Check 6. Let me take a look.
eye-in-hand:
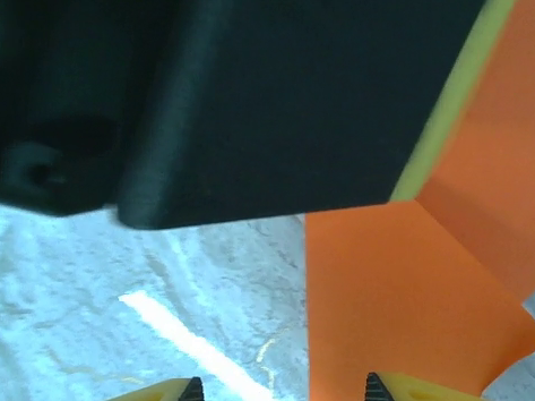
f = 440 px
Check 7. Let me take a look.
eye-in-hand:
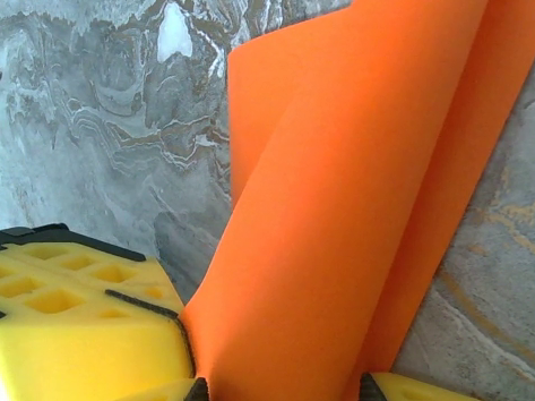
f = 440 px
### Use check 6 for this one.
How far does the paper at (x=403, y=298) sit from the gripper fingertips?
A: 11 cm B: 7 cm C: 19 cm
B

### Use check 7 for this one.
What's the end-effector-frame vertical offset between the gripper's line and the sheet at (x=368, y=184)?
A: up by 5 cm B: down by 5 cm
A

